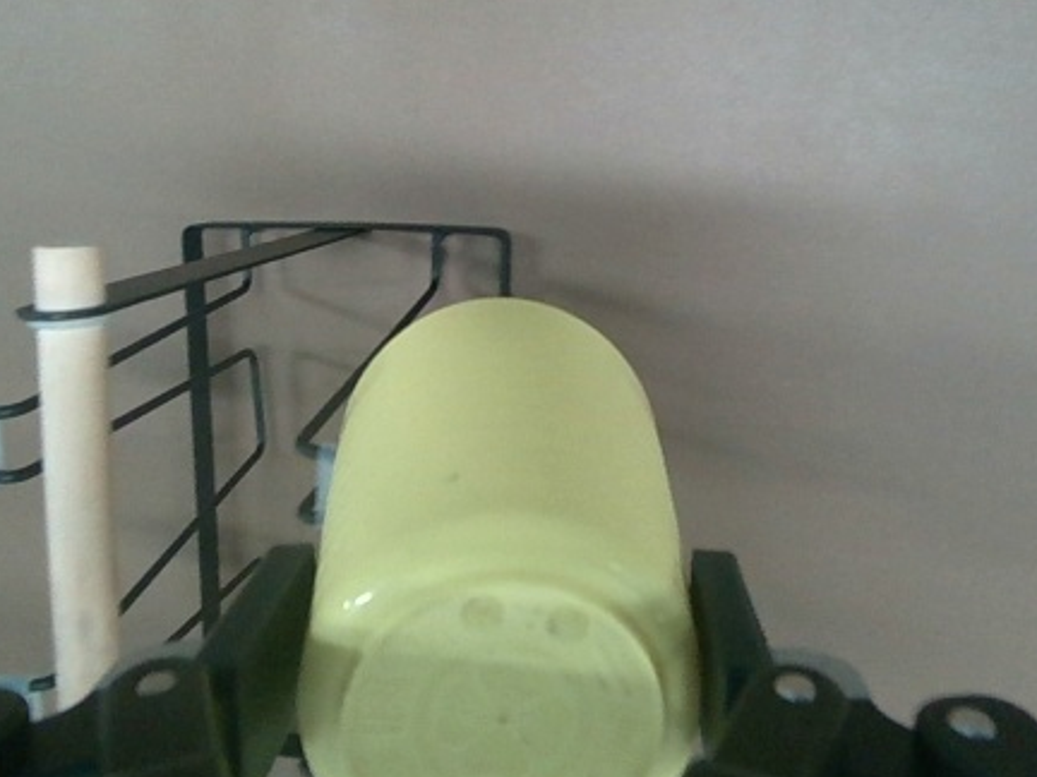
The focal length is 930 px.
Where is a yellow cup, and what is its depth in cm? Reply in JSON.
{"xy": [502, 648], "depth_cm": 12.2}
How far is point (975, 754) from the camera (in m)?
0.099
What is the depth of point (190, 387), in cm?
38.0
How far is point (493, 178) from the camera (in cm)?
35.8
